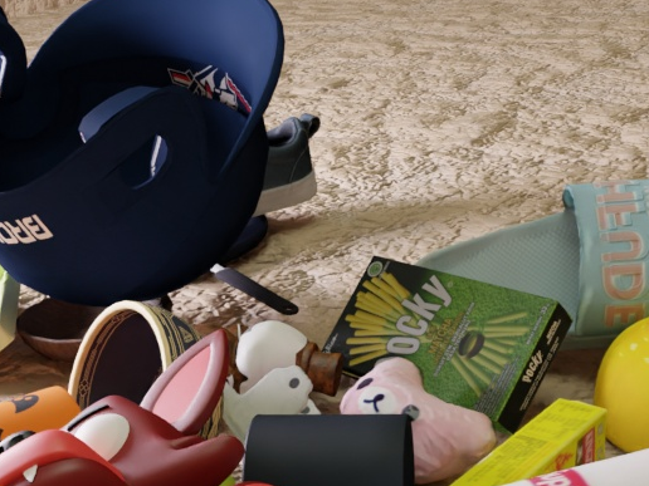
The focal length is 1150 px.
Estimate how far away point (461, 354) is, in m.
0.713
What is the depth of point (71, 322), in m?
0.848
